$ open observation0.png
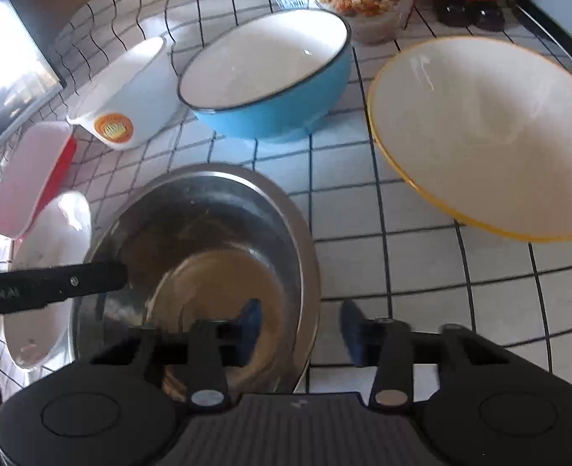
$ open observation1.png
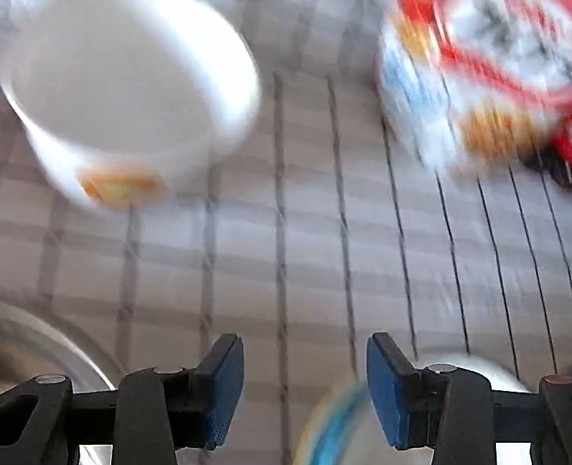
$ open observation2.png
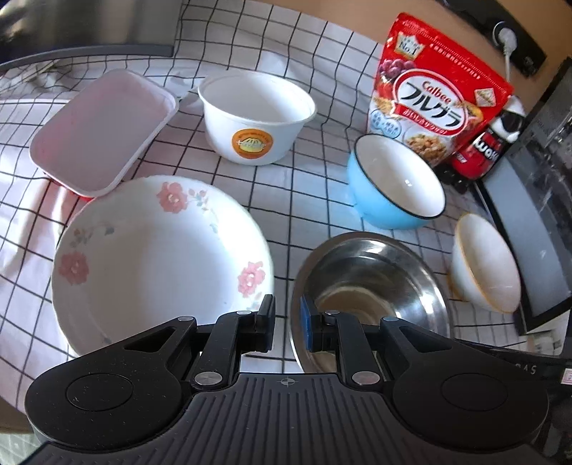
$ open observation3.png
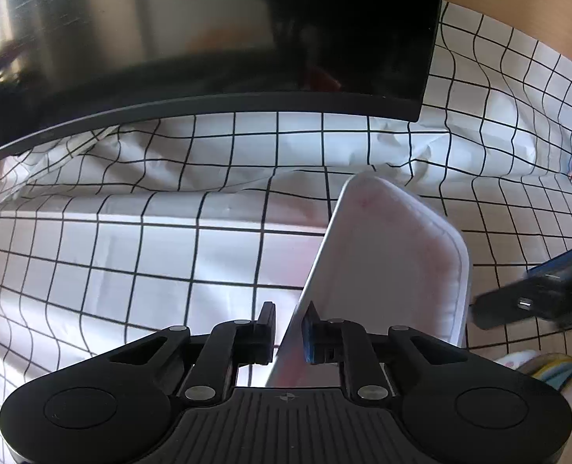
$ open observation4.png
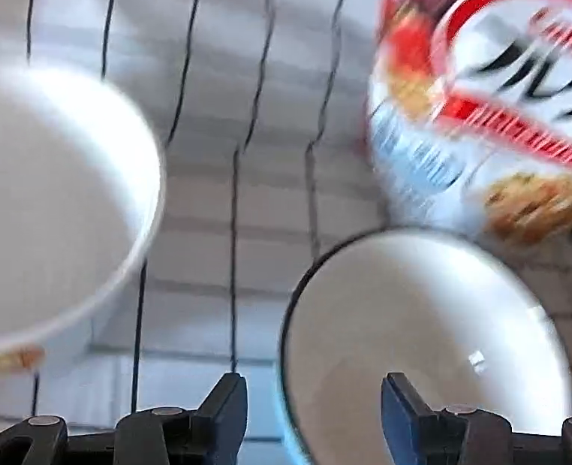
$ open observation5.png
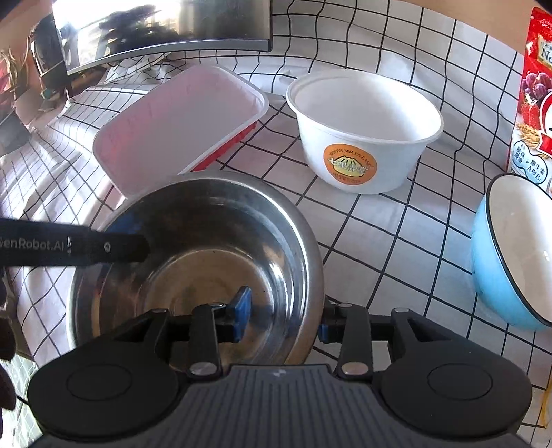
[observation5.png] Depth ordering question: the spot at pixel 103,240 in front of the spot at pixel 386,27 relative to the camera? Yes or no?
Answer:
Yes
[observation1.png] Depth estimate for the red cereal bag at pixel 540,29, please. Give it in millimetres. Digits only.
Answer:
348
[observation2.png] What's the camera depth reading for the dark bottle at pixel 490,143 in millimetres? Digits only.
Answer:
360
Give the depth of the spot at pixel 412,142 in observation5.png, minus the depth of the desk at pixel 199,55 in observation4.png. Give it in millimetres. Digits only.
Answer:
-144
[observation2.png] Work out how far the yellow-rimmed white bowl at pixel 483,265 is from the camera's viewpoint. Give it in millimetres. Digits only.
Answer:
328
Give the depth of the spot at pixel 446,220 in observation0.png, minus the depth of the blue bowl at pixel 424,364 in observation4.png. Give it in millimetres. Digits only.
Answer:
-88
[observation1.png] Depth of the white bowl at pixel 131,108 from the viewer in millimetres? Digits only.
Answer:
354
